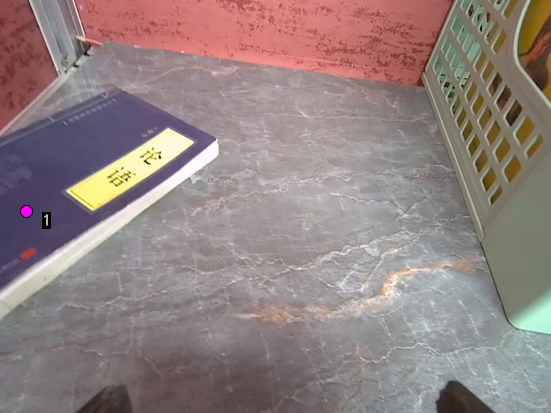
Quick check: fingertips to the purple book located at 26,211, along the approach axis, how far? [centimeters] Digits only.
11.9
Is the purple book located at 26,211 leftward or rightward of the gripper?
left
